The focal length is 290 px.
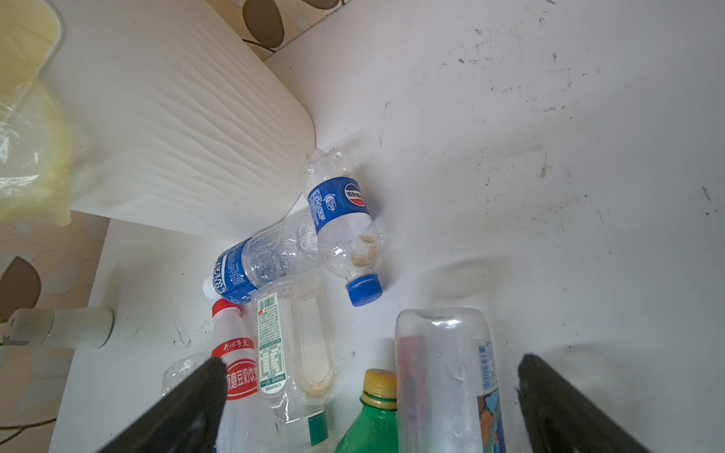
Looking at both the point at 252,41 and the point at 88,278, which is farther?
the point at 88,278

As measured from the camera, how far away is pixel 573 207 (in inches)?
9.13

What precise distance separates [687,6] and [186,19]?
42.1 centimetres

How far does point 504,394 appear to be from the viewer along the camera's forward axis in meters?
0.225

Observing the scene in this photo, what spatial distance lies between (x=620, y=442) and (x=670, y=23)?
333mm

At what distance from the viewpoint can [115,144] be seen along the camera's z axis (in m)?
0.223

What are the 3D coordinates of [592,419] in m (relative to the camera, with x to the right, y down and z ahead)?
(0.052, 0.041, 0.068)

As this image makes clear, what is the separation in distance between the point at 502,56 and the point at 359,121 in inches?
6.84

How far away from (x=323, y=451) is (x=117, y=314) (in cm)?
49.6

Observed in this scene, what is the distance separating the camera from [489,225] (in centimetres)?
26.1

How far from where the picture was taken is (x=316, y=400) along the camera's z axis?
27.1 cm

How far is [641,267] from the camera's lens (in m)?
0.202

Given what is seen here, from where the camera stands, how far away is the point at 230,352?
0.319 m

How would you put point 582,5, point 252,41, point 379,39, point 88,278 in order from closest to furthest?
point 582,5, point 379,39, point 252,41, point 88,278

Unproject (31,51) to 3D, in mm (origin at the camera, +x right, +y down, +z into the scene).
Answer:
(-197, -97, 174)

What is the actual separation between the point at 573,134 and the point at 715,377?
176 mm

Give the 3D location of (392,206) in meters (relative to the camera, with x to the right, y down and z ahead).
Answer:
(0.033, -0.021, 0.315)

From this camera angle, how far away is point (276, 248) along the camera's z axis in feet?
0.983

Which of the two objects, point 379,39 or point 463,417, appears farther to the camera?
point 379,39

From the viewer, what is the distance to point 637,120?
0.736 ft

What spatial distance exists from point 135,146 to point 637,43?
425 millimetres

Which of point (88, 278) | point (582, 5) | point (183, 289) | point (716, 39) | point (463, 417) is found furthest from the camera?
point (88, 278)

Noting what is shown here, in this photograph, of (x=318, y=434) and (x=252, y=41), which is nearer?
(x=318, y=434)
